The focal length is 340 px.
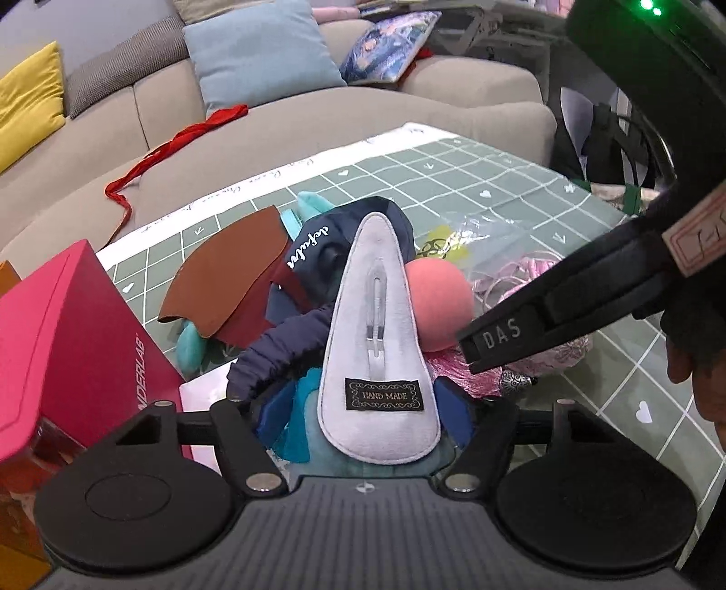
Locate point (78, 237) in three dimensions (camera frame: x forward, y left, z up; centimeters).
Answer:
(44.2, 51.7, 11.7)

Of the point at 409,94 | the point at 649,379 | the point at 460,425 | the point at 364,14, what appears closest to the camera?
the point at 460,425

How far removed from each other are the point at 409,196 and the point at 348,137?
10.35 inches

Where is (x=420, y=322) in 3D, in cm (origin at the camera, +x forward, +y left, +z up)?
(16.3, -2.7, -1.0)

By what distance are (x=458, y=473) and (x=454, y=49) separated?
143.7 centimetres

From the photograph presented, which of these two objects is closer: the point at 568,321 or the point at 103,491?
the point at 103,491

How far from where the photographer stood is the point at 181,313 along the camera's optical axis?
201mm

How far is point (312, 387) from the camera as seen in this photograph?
0.451 feet

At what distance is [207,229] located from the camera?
13.46 inches

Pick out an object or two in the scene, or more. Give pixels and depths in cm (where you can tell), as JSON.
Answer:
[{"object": "beige sofa", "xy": [318, 105], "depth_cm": 68.8}, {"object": "teal plush toy", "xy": [313, 436], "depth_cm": 12.4}, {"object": "red box", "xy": [68, 345]}, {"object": "red ribbon", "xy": [173, 145], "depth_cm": 58.7}]

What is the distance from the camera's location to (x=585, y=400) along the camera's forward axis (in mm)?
154

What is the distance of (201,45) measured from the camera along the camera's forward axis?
0.715m

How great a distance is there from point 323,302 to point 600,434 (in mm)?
158

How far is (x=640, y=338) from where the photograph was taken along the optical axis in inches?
6.80

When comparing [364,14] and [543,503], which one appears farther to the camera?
[364,14]

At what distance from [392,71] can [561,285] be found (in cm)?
95.3

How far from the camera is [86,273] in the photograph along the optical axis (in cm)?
10.9

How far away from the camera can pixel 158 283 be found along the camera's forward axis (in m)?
0.282
